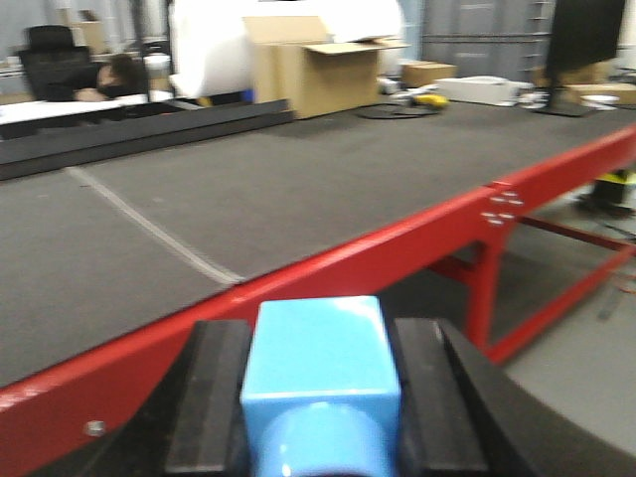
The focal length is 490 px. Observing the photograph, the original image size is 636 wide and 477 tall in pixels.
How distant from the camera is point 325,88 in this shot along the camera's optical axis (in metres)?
1.847

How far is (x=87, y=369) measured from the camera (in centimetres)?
54.4

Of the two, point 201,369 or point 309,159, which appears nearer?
point 201,369

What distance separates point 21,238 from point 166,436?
3.195 feet

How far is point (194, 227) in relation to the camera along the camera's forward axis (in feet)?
3.009

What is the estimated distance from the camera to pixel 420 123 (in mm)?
1737

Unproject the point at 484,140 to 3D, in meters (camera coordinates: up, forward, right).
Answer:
(0.254, 1.491, 0.499)

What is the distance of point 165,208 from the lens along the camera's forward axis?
3.303ft

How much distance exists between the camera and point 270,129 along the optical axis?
1661 mm

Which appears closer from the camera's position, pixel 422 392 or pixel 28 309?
pixel 422 392

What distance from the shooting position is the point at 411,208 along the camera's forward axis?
37.46 inches

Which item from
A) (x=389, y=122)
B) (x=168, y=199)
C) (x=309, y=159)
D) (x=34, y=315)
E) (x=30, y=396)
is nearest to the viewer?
(x=30, y=396)

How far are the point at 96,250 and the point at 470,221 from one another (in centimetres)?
71.1

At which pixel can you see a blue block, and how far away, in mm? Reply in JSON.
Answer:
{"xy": [320, 363], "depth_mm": 95}

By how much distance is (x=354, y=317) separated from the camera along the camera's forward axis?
110mm

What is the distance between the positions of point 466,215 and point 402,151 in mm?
416

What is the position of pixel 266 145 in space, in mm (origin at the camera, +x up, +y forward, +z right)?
(236, 1465, -154)
